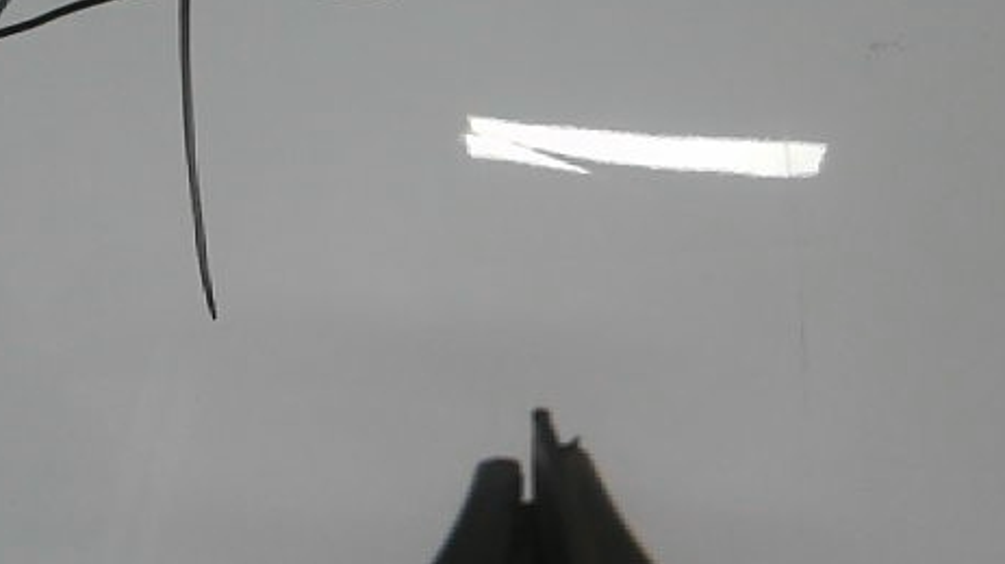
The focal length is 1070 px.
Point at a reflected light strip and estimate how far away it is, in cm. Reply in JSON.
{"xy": [493, 139], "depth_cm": 33.9}
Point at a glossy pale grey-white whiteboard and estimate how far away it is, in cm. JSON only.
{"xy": [888, 389], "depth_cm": 33.0}
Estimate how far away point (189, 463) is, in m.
0.35
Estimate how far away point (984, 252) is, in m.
0.33
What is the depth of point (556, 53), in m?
0.34
